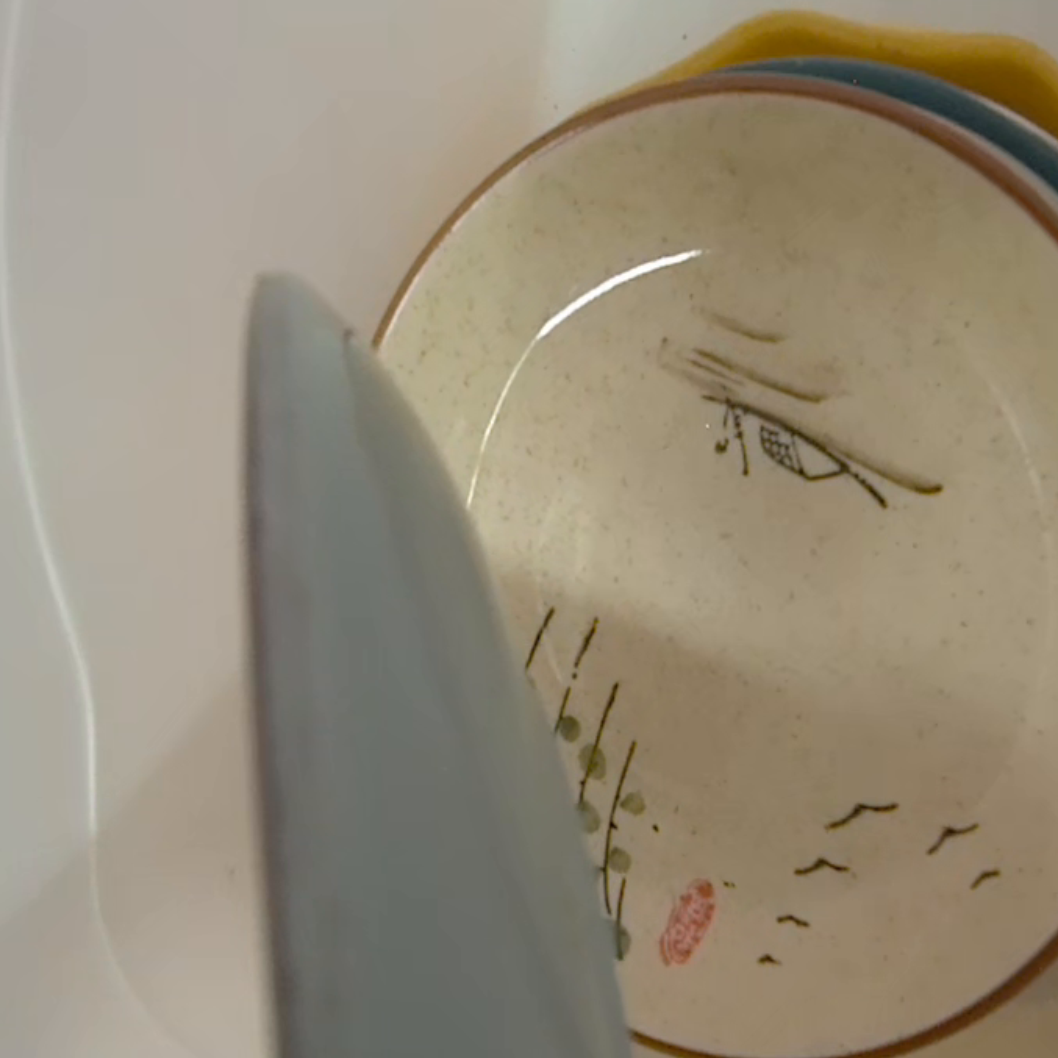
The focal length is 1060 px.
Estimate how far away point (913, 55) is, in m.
0.197
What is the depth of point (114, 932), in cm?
22.3
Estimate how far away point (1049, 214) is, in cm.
16.5
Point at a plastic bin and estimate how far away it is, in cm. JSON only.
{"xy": [207, 50], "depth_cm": 19.7}
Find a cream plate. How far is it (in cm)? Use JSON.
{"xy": [800, 416], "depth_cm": 20.7}
